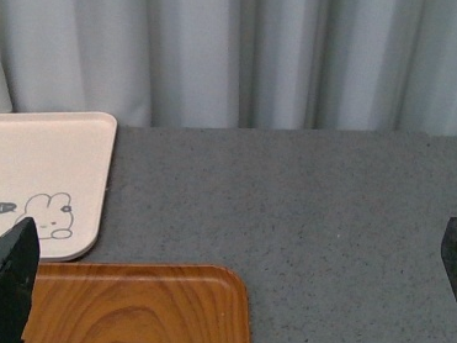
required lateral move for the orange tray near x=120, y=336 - left
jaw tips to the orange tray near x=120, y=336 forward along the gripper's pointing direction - 0.180 m
